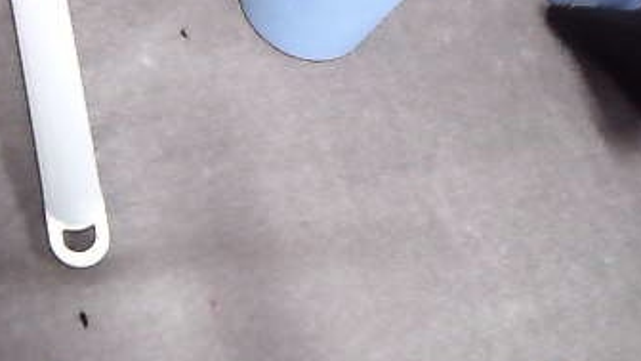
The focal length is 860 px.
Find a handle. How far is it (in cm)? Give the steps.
Position in the image: (75, 205)
Edges: (21, 51), (74, 42)
Size in pixels = sqrt((74 - 21)**2 + (51 - 42)**2) = 54 px
True size ~ 1.8 cm
Depth = focal length * true size / size in pixels = 860 * 1.8 / 54 = 28.7 cm
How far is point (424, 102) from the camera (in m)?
0.360
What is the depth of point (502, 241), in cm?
34.4
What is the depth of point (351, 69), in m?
0.355
